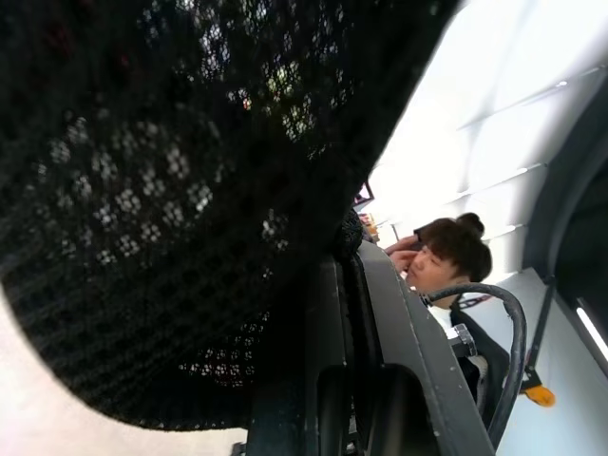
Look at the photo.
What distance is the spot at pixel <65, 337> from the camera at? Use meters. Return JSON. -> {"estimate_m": 0.071}
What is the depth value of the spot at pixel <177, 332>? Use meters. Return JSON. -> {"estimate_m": 0.076}
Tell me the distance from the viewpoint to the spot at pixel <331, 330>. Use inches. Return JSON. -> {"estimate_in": 2.4}
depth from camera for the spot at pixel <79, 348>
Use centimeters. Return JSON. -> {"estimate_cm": 7.2}
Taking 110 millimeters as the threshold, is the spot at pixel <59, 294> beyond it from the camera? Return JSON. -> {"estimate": false}
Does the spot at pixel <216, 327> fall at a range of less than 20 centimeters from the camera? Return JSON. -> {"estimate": true}
